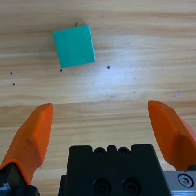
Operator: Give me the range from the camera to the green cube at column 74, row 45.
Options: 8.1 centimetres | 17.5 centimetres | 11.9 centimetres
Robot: 17.5 centimetres
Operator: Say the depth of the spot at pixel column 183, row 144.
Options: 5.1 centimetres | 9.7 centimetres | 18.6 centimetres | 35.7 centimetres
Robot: 9.7 centimetres
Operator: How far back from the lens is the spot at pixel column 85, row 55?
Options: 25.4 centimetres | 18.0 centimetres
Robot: 18.0 centimetres
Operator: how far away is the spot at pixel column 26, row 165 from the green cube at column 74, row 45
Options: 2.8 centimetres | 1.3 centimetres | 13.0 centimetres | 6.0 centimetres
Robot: 13.0 centimetres
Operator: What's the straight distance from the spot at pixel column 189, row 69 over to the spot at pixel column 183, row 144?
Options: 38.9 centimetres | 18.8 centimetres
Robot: 18.8 centimetres
